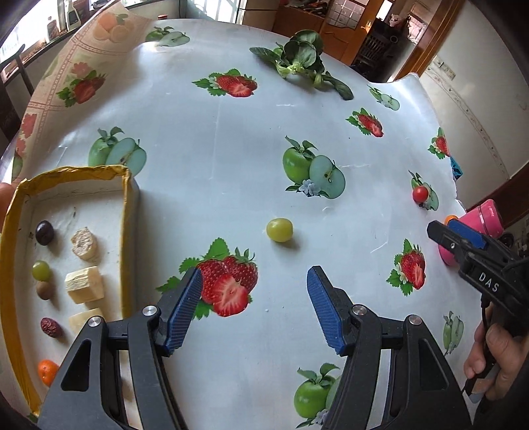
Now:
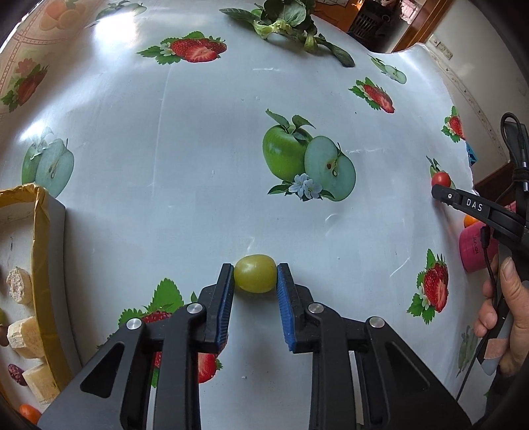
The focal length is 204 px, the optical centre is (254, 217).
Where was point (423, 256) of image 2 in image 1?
[400, 243]
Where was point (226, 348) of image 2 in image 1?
[256, 285]
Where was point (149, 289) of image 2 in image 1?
[206, 244]
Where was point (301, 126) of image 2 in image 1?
[308, 148]
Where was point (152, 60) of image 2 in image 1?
[205, 90]
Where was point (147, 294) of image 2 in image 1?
[205, 248]
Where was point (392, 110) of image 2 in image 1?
[381, 134]
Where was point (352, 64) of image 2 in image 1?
[351, 97]
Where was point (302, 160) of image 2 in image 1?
[307, 171]
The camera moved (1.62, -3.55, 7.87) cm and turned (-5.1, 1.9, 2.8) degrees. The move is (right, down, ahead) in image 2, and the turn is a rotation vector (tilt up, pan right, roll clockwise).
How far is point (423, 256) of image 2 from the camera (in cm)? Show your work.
Same point in image 1: (400, 243)
Lens distortion: too large to triangulate
Depth ~ 15.7 cm
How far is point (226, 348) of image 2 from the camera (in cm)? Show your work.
Same point in image 1: (256, 285)
Lens distortion: too large to triangulate
Depth ~ 11.0 cm
